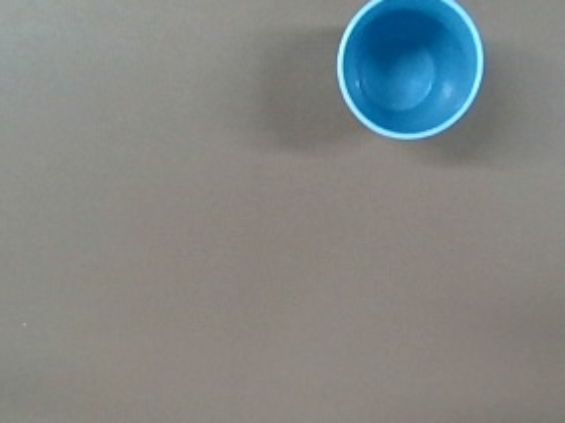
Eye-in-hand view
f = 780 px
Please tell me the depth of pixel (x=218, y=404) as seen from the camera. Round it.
Around 0.57 meters.
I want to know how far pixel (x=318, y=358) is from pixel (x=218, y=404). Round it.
Around 0.08 meters.
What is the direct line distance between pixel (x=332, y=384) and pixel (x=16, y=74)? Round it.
Around 0.31 meters.
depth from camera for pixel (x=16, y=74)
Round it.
Around 0.55 meters.
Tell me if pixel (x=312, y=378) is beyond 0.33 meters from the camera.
Yep.
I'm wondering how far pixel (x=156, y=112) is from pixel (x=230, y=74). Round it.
Around 0.06 meters.
